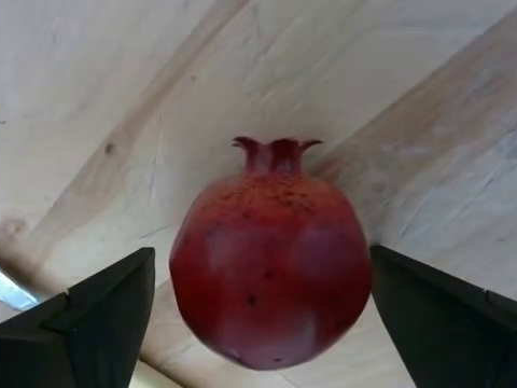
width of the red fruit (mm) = 47
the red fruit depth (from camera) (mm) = 73
